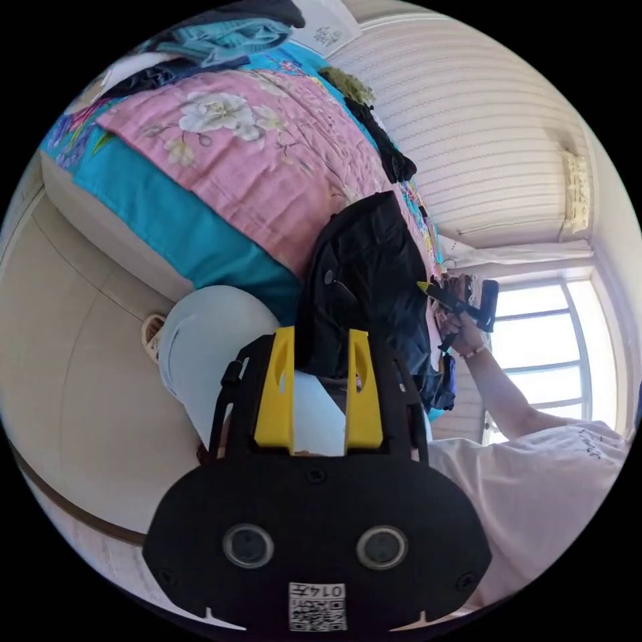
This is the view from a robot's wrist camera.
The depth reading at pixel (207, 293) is two hundred millimetres.
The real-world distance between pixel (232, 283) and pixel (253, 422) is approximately two hundred twenty-one millimetres.
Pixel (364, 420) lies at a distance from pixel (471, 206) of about two thousand eight hundred eighty-two millimetres.
